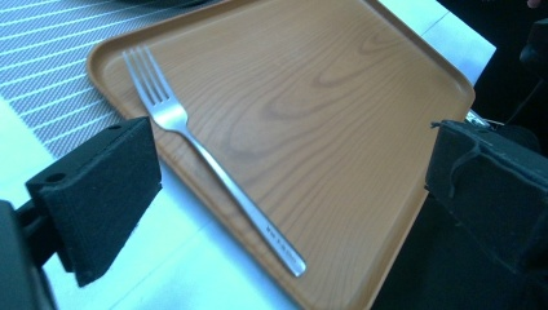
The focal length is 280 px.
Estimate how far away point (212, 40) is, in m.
0.259
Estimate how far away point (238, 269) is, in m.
0.178
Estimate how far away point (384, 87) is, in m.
0.319
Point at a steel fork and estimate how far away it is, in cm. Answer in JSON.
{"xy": [213, 165], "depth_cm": 19.8}
